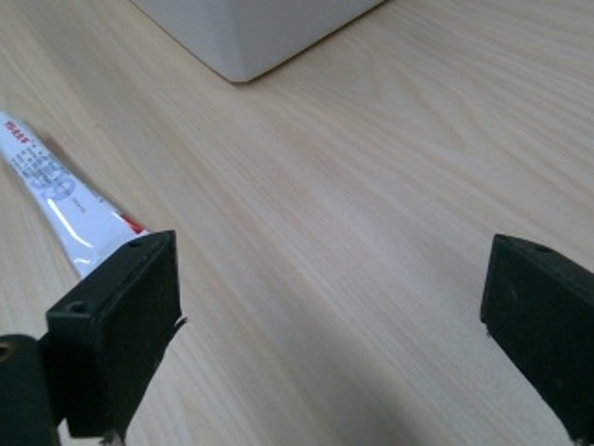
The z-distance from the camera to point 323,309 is 6.5 inches.
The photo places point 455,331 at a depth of 6.1 inches.
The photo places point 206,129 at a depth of 8.9 inches.
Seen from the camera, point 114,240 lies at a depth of 7.2 inches.
